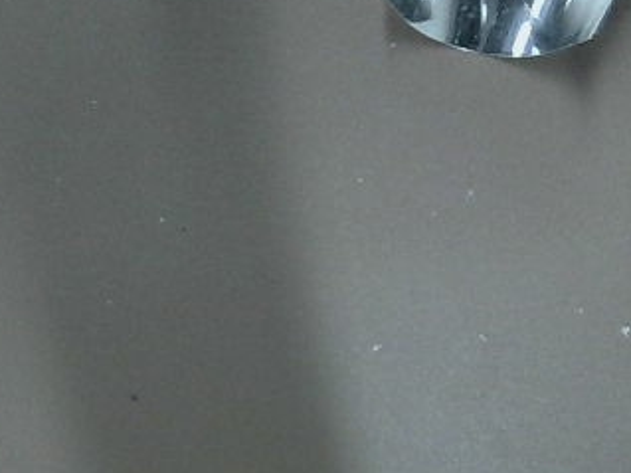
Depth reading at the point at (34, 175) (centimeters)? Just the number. 31
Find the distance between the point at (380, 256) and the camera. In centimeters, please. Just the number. 30
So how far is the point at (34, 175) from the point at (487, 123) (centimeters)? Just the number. 15
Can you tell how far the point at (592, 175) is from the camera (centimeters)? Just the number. 28
